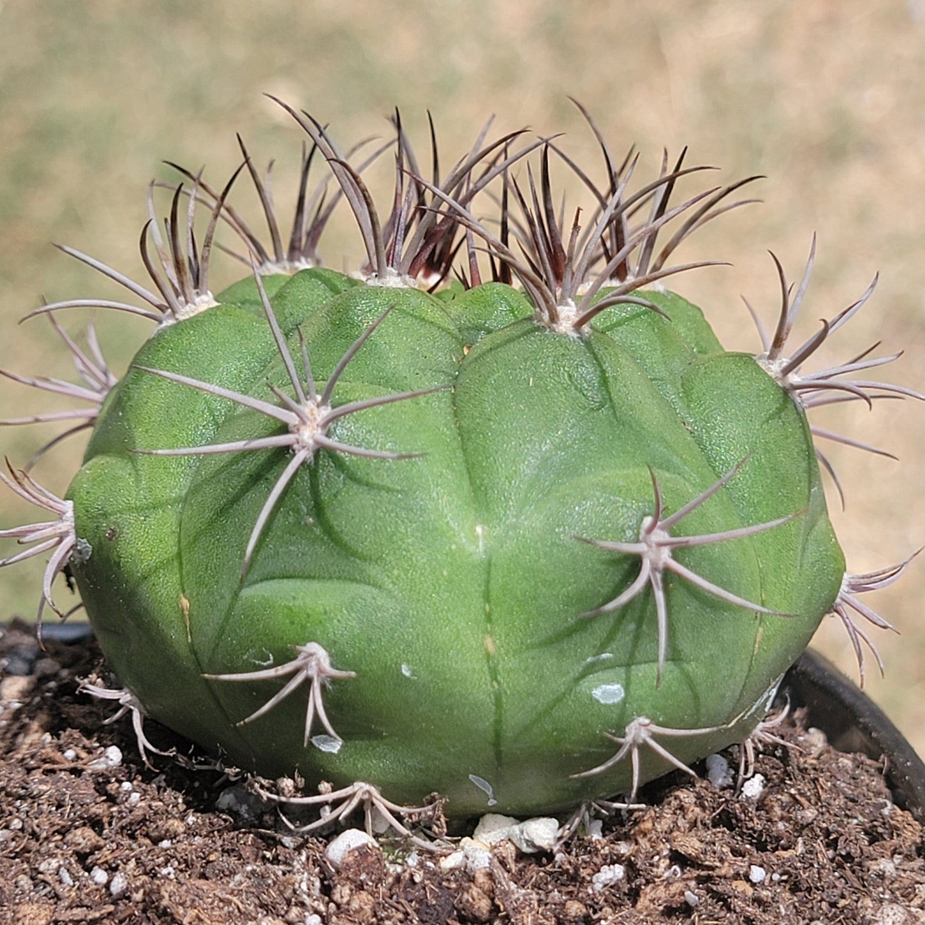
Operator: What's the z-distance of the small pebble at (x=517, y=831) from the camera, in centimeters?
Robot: About 15.8 cm
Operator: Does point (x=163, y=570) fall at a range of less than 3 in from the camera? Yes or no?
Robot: No
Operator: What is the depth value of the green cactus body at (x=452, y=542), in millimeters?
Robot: About 141 mm
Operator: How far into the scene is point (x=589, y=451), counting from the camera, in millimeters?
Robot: About 144 mm
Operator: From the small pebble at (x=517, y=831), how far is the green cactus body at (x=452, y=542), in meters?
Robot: About 0.034 m
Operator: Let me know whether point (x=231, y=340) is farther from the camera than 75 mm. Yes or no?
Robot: Yes
